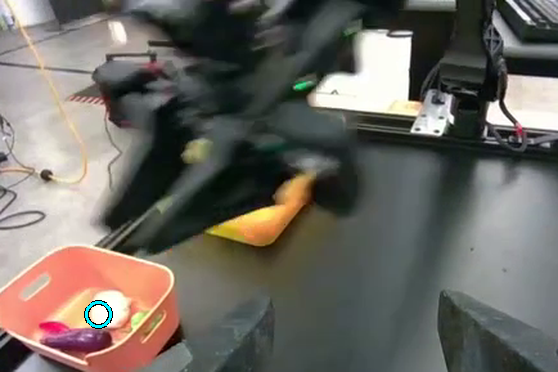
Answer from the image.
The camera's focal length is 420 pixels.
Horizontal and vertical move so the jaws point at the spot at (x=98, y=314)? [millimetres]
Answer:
Aiming the tool tip at the spot at (x=98, y=314) without moving forward requires 226 millimetres left and 155 millimetres down.
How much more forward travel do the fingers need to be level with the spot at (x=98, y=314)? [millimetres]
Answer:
Projected onto the approach axis, the distance from the fingertips to the spot at (x=98, y=314) comes to 253 millimetres.
